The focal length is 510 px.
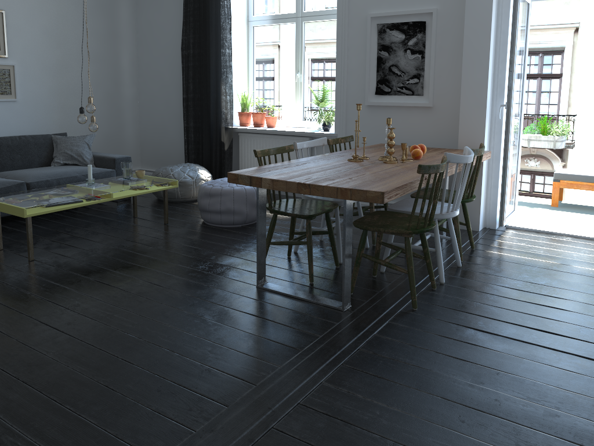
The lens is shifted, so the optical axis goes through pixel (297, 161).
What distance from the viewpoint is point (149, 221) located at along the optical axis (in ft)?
15.5

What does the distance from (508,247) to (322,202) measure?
5.31 ft

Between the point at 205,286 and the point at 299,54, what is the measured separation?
360 centimetres

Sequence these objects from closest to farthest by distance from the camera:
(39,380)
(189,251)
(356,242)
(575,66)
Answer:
1. (39,380)
2. (189,251)
3. (356,242)
4. (575,66)

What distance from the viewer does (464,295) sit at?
3067 millimetres

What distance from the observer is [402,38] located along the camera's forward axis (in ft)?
16.0

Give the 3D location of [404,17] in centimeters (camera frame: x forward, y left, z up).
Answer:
(484, -102, 137)

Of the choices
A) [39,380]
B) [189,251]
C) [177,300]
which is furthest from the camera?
[189,251]

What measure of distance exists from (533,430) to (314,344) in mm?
987

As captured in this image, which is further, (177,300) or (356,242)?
(356,242)

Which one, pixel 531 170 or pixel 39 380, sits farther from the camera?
pixel 531 170

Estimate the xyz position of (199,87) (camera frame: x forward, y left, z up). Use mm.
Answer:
(6192, 1178, 897)

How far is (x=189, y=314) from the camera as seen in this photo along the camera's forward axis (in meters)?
2.77

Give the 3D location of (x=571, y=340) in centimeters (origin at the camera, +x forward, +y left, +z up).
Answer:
(252, -135, -88)

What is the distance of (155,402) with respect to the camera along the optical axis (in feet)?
6.51

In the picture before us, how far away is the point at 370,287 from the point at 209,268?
1114 millimetres

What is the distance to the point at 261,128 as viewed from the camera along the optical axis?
5.97 meters

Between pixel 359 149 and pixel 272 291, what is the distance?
5.56 feet

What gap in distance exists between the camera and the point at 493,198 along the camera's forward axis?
4.54 m

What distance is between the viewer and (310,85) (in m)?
6.06

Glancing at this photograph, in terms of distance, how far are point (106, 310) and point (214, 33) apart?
3926 mm

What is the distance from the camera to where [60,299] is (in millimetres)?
2947
